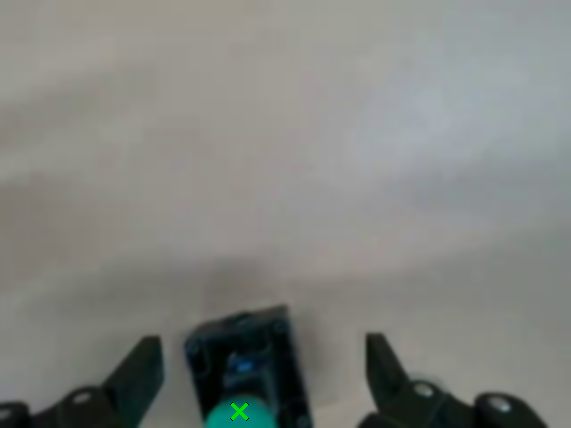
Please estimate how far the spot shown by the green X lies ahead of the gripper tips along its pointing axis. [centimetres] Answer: roughly 3.0 cm
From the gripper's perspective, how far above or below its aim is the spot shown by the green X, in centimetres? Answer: 5.9 cm down
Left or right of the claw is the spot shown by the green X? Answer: left
